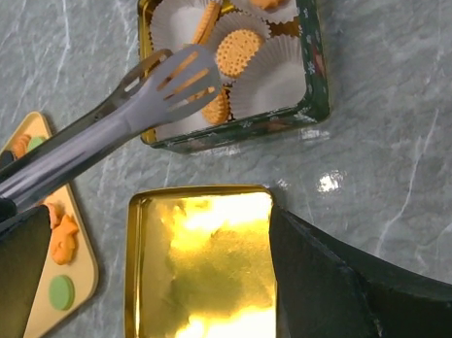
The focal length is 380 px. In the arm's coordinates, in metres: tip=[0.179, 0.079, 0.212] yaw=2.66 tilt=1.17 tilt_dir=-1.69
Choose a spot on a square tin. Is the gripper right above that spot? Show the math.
Square tin: at (251, 125)
Spot straight below the gripper: (332, 225)
Offset right in the picture ≈ -0.046 m
Offset up in the picture ≈ 0.082 m
Picture right, in the arm's axes = (cos(yaw), sin(yaw)) = (cos(2.66), sin(2.66)) = (-0.886, 0.463)
Picture up, in the arm's axes = (-sin(yaw), cos(yaw)) = (-0.463, -0.886)
Move = offset right × picture right + offset up × picture up = -0.046 × (-0.886, 0.463) + 0.082 × (-0.463, -0.886) = (0.003, -0.094) m
New position = tip + move = (0.179, 0.079) + (0.003, -0.094) = (0.182, -0.015) m
Length of the move = √(0.003² + (-0.094)²) = 0.094 m
Lined up (within 0.02 m)? 0.094 ≥ 0.02, so no
